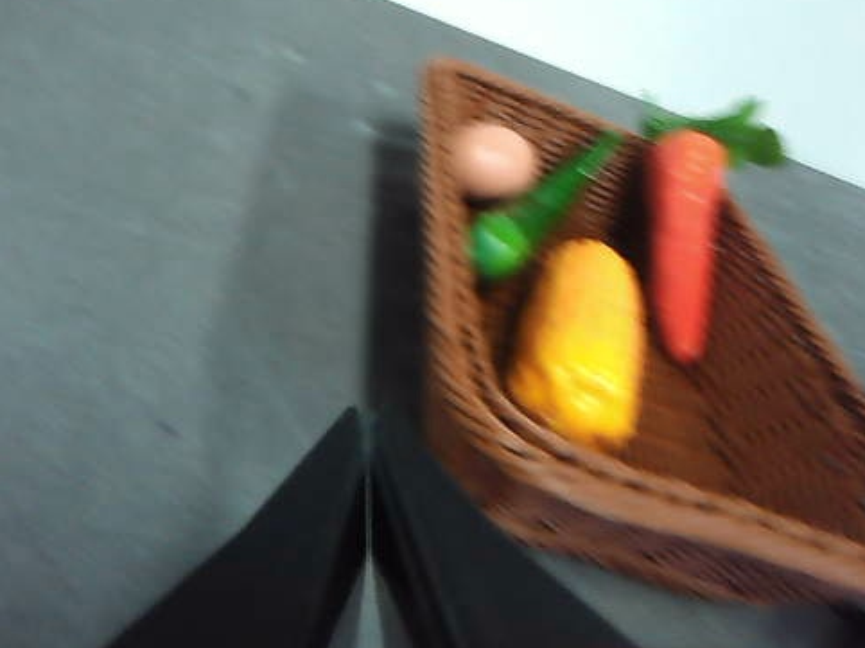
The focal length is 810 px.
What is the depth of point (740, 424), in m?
0.361
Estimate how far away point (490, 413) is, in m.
0.232
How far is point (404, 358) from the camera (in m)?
0.342
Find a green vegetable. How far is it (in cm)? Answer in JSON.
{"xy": [535, 212], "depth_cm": 40.7}
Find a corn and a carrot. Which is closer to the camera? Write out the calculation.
Corn: at (580, 340), depth ≈ 29.7 cm
Carrot: at (682, 243), depth ≈ 42.7 cm
Depths: 29.7 < 42.7
Closer to the camera: corn
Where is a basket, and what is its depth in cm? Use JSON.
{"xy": [641, 521], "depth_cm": 22.8}
